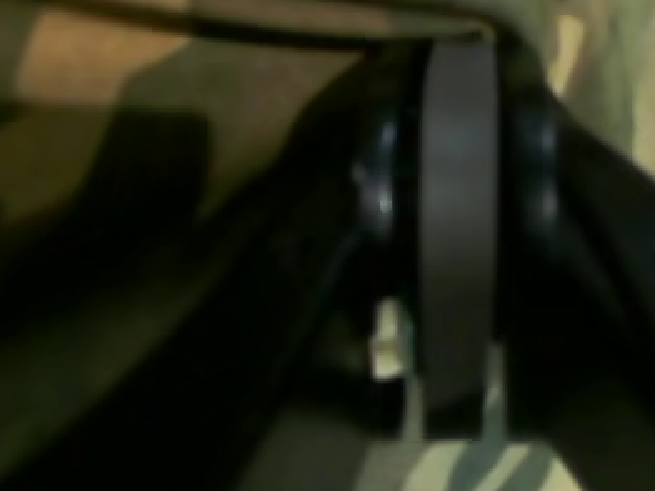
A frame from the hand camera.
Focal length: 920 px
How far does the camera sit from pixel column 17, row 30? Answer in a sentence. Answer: The camera is 0.097 meters from pixel column 17, row 30.
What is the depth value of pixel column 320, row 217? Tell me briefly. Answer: Roughly 0.087 meters from the viewpoint.
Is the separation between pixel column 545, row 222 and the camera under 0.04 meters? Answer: Nope
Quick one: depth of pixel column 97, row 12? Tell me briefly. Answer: Around 0.100 meters.
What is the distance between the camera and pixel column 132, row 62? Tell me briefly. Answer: Roughly 0.101 meters from the viewpoint.
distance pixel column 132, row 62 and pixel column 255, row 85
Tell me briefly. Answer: Around 0.013 meters, point to point.
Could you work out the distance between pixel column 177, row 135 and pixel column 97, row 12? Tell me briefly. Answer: approx 0.015 meters
